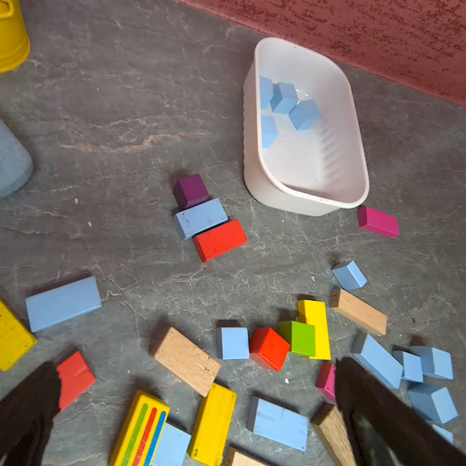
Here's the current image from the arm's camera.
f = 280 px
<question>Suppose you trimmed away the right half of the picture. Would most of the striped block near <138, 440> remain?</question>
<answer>Yes.</answer>
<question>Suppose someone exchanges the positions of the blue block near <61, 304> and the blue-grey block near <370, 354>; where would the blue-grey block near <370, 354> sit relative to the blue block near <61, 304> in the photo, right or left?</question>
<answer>Left.</answer>
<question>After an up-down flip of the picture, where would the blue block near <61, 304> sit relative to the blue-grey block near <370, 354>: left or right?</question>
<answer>Left.</answer>
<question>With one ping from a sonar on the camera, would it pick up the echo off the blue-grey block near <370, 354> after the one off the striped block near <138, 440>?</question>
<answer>Yes.</answer>
